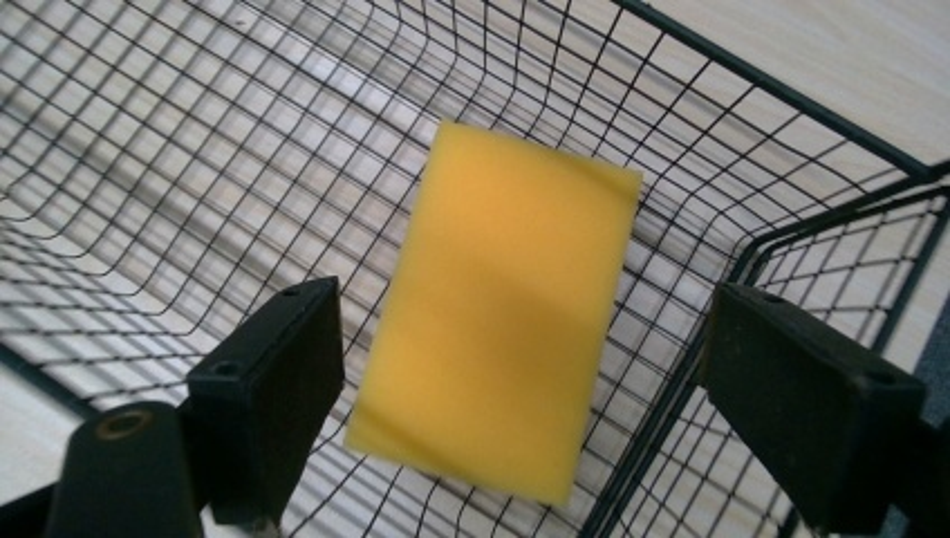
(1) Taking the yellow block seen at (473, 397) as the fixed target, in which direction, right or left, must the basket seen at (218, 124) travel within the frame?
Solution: right
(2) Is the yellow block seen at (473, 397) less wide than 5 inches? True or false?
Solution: true
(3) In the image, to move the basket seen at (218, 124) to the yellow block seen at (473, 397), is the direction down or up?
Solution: down
